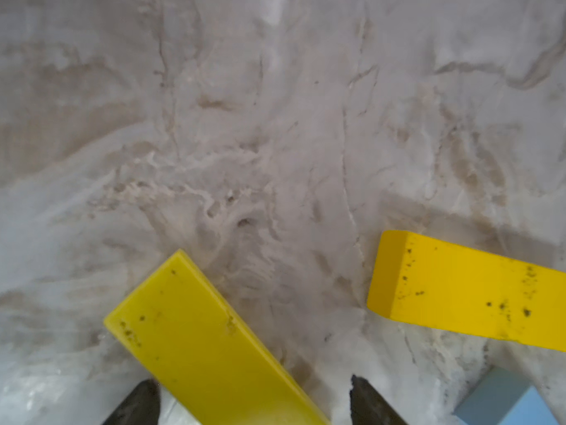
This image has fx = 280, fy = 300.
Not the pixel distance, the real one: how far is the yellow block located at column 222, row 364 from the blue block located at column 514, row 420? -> 12.4cm
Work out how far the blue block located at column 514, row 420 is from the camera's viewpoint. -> 11.9cm
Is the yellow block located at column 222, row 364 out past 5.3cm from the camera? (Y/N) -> Y
